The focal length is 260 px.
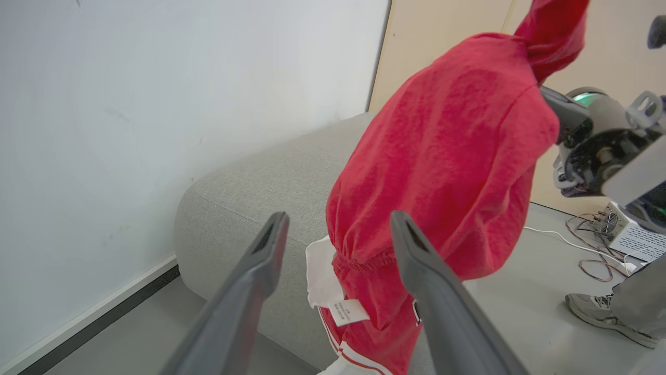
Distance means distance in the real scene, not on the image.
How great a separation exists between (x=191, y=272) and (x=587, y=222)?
5.812ft

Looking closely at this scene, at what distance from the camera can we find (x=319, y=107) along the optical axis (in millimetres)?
1078

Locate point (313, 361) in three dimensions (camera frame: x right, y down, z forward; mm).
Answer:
(-36, 285, 438)

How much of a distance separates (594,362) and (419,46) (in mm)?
1319

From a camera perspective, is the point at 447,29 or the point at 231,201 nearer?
the point at 231,201

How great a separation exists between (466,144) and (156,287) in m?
0.742

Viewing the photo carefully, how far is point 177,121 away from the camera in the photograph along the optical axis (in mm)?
536

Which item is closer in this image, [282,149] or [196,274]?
[196,274]

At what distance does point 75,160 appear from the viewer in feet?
1.290

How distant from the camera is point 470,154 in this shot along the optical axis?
0.142 meters

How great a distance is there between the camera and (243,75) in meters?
0.654

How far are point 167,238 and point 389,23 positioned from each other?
1.291 metres

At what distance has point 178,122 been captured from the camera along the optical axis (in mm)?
540

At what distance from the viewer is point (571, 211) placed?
128.9 centimetres

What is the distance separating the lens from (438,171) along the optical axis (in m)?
0.148

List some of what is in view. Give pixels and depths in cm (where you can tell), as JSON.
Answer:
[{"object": "small white tag", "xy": [348, 311]}, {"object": "tan panel", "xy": [447, 32], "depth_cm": 110.9}]

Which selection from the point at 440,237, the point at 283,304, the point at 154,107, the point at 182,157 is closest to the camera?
the point at 440,237

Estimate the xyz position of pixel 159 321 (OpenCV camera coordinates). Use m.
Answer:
(-0.401, 0.282, 0.564)
